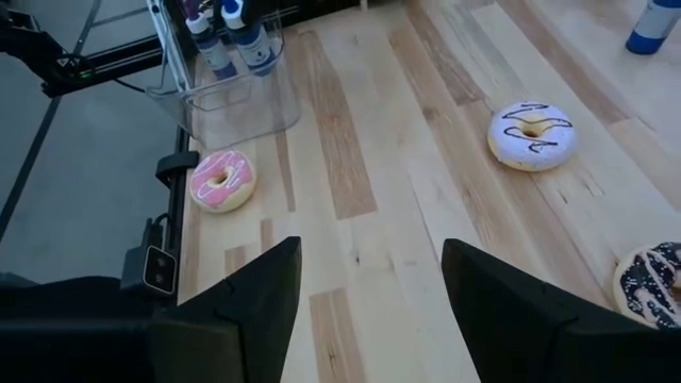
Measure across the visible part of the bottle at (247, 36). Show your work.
Actual size ≈ 3.6 cm
Endpoints: (234, 43), (263, 28)
Apparent size = √((263 - 234)² + (43 - 28)²) = 33 px
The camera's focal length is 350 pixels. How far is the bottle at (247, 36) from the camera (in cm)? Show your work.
Depth = focal length × actual size / apparent size = 350 × 3.6 / 33 = 38.2 cm
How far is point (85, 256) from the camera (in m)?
1.572
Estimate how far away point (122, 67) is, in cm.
63.0
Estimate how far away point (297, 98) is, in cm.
47.4
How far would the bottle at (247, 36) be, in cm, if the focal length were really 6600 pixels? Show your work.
Depth = focal length × actual size / apparent size = 6600 × 3.6 / 33 = 720.0 cm
